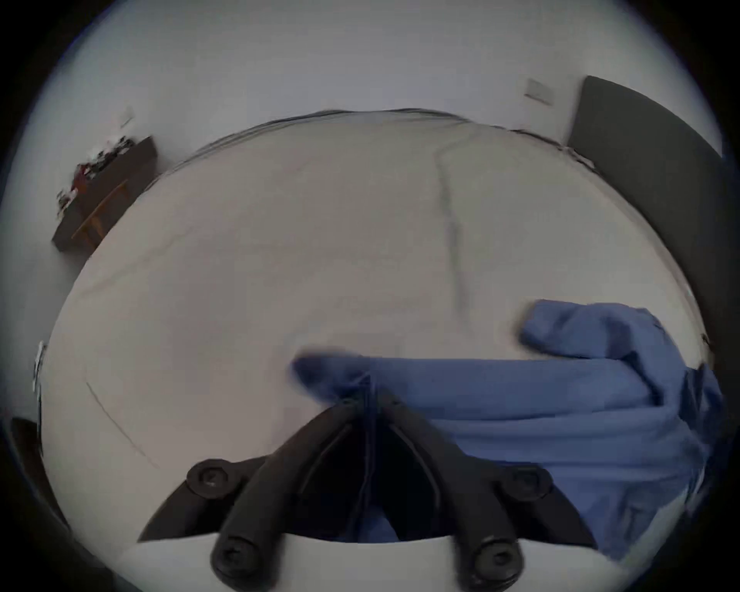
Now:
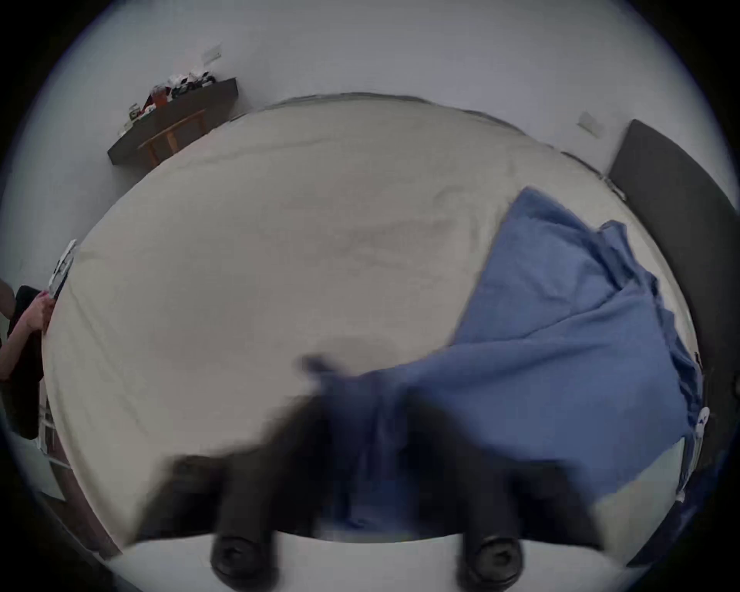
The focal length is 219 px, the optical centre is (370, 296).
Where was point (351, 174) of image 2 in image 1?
[189, 324]
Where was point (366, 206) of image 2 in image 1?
[197, 400]
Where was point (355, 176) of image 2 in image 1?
[192, 330]
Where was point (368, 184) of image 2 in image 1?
[202, 346]
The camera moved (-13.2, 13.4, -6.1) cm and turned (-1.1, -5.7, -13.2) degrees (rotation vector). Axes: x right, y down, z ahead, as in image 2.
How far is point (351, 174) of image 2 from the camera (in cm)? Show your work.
Same point in image 1: (189, 324)
Lens distortion: too large to triangulate
Depth by eye ≈ 23.8 cm
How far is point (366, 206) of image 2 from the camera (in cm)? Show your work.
Same point in image 1: (197, 400)
Lens distortion: too large to triangulate
Depth by eye ≈ 19.9 cm
